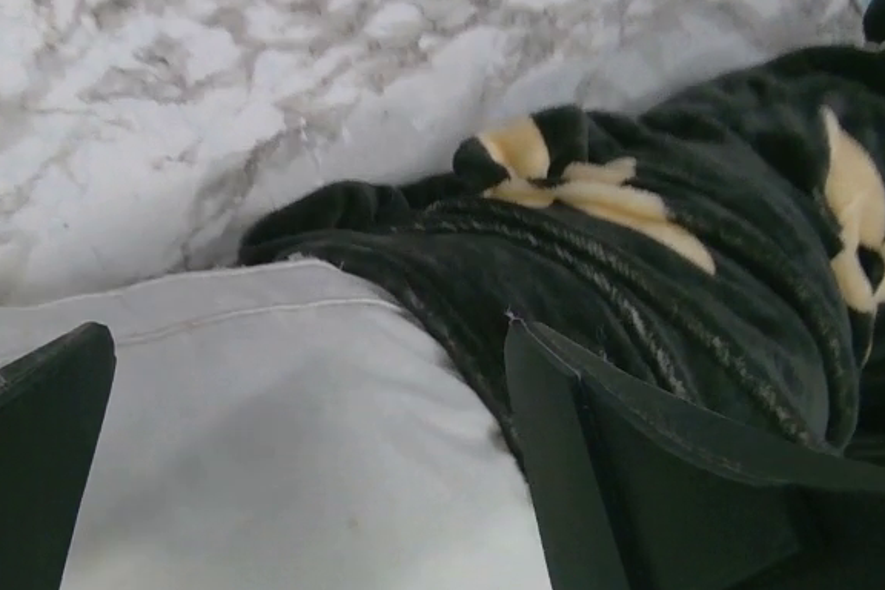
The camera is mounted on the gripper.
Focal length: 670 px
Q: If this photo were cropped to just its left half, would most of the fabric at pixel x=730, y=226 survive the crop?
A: no
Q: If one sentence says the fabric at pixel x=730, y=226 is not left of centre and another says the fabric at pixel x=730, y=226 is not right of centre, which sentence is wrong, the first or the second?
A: the second
